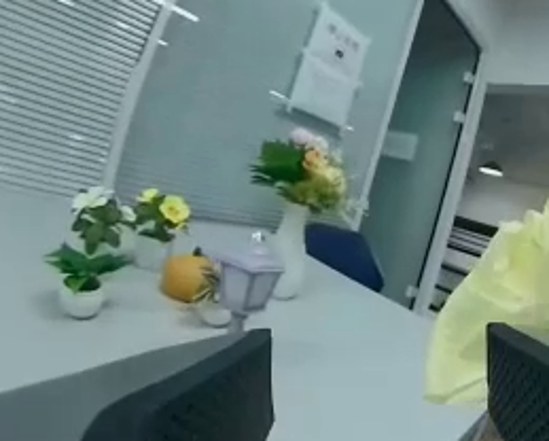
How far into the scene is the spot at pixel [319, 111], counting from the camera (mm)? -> 1327
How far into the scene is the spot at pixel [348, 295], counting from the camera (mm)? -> 791
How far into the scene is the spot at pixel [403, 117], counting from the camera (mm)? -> 2132
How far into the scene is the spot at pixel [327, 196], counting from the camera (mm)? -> 630
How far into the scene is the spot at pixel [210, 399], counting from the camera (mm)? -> 74
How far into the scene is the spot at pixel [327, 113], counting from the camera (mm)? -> 1354
